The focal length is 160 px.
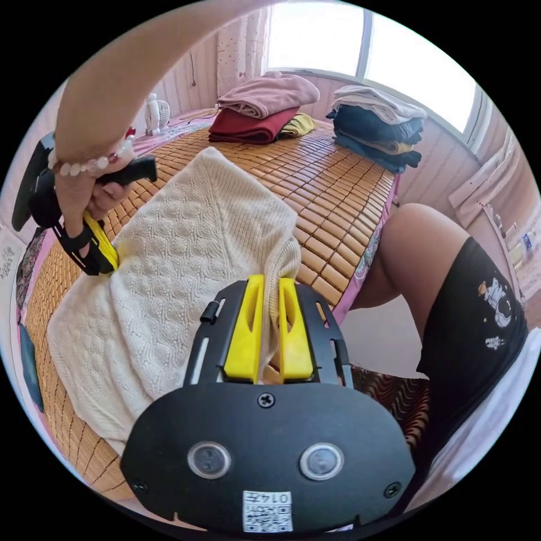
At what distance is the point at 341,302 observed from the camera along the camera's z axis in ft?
0.701

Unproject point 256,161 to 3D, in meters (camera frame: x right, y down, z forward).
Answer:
(-0.040, -0.308, 0.357)

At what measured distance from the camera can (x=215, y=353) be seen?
0.216 ft

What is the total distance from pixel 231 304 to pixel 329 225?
0.794 feet

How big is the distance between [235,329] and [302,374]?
39 millimetres

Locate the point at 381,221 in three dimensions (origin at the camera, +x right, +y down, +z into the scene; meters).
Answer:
(0.246, -0.126, 0.295)

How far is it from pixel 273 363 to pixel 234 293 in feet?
0.351

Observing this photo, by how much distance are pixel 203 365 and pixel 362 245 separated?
0.287 m

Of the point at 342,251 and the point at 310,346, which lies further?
the point at 342,251

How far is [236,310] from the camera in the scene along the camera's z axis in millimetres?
88

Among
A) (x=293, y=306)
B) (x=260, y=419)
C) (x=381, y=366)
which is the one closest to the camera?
(x=260, y=419)

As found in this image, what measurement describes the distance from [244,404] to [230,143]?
2.119 feet

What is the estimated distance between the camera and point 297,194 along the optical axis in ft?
0.966

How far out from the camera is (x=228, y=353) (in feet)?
0.219

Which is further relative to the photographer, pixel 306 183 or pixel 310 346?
pixel 306 183

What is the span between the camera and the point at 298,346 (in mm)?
72

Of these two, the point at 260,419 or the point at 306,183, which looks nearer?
the point at 260,419

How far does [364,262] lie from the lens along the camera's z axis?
0.252 meters

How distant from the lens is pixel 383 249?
27.6 cm

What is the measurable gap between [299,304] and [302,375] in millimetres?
43

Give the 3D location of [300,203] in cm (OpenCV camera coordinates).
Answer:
(5.4, -14.0, 28.2)

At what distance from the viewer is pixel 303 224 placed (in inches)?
10.22

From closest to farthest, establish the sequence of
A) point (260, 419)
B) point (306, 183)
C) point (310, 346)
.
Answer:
point (260, 419)
point (310, 346)
point (306, 183)
